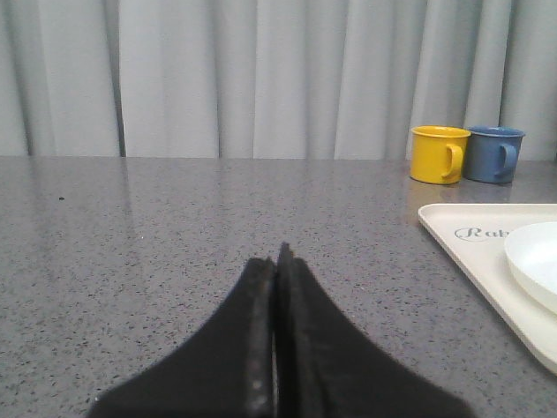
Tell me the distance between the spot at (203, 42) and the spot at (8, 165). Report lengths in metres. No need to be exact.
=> Best guess: 0.35 m.
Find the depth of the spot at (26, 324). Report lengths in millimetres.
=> The depth is 284 mm.
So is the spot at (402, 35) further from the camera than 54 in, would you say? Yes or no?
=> No
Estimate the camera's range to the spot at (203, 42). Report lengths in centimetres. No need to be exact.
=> Looks like 65 cm.
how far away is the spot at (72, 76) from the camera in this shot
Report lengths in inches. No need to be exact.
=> Close to 26 in.
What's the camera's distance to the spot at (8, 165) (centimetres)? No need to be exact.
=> The spot at (8, 165) sits about 66 cm away.
